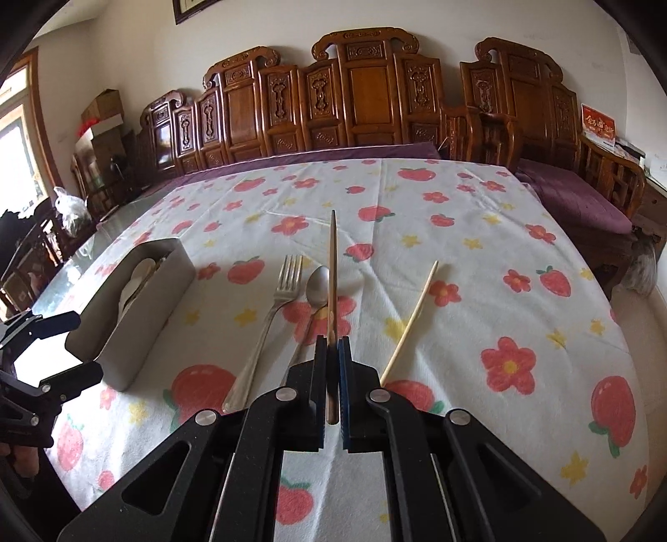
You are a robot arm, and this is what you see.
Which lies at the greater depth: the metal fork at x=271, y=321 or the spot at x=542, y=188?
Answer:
the spot at x=542, y=188
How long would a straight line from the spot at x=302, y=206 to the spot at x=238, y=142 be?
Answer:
1.154m
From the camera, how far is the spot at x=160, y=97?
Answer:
1.128m
